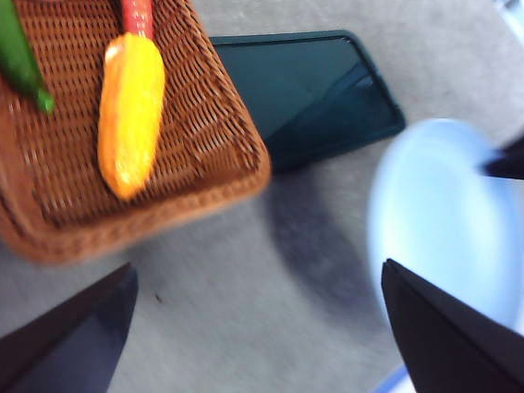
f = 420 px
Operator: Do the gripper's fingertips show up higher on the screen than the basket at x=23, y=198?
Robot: No.
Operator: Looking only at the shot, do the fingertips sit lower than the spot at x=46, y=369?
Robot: No.
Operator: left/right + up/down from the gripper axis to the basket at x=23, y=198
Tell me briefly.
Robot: You'd move 15.3 centimeters to the left and 4.0 centimeters down.
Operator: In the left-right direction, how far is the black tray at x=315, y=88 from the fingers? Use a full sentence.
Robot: Compared with the fingertips, the black tray at x=315, y=88 sits off to the side by 6.5 centimeters to the right.
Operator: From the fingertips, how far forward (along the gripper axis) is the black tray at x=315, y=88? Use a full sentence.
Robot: The approach depth from the fingertips to the black tray at x=315, y=88 is about 40.4 centimeters.
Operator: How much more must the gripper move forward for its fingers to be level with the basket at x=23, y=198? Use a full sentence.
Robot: The approach depth from the fingertips to the basket at x=23, y=198 is about 14.2 centimeters.
